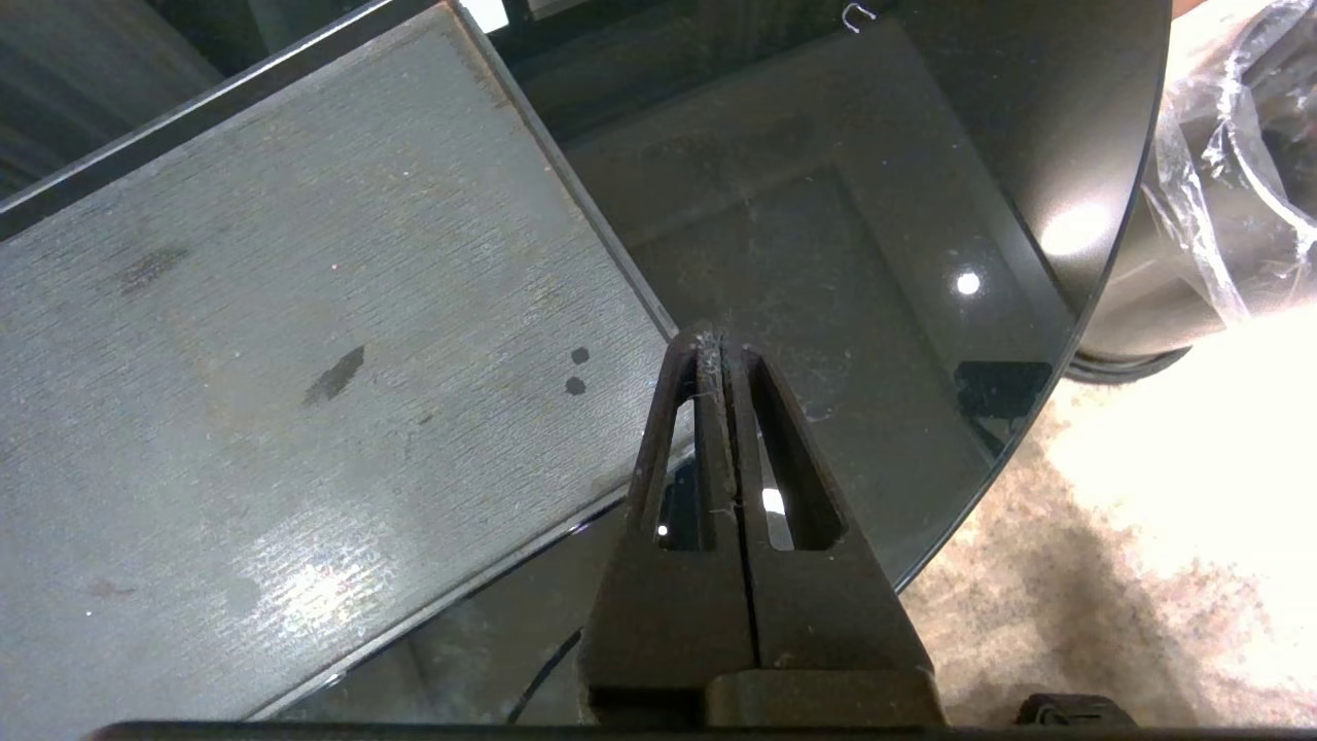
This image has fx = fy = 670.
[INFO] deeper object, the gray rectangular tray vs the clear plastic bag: The clear plastic bag
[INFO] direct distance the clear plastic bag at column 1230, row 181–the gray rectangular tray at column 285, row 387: 571 mm
